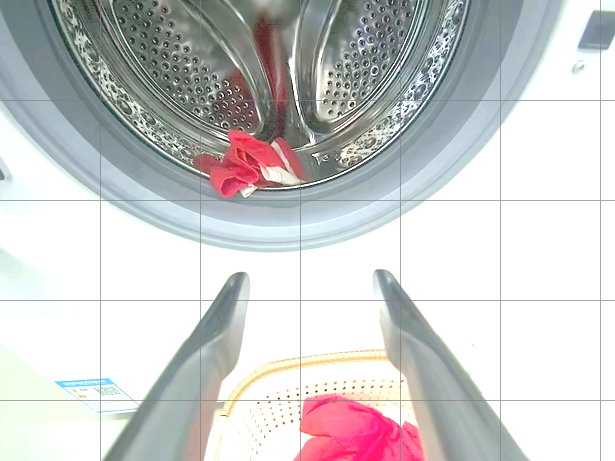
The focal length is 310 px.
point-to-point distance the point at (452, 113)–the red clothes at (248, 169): 0.168 metres
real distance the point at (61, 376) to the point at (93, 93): 0.289 metres
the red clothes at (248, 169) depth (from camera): 0.283 metres
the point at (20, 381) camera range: 0.452 metres
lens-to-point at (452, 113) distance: 0.215 metres
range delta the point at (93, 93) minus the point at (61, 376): -0.089 metres
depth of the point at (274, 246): 0.254 metres
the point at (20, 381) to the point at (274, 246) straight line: 0.513 metres
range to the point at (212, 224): 0.239 metres
